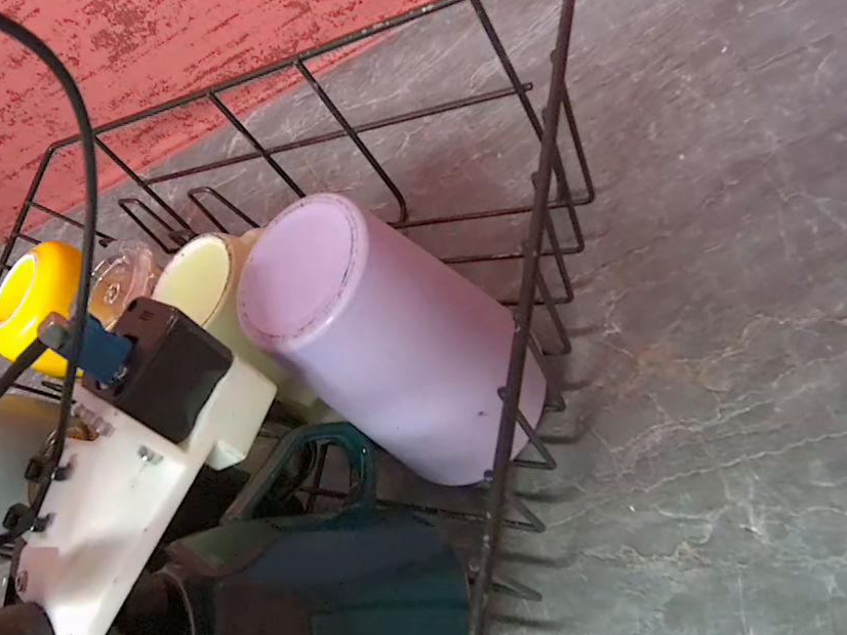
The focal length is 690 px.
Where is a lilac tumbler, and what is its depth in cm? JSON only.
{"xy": [381, 336], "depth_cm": 24.3}
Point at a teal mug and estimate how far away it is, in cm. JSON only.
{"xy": [372, 581], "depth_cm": 23.2}
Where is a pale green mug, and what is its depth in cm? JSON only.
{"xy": [196, 277], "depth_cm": 32.8}
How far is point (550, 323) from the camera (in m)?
0.360
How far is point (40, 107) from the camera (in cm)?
67.6
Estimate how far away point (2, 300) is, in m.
0.461
